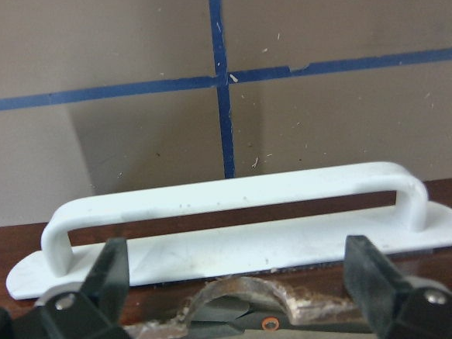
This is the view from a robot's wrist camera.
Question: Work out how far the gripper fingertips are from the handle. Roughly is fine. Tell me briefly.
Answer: Straight-line range from the fingertips to the handle: 77 mm.

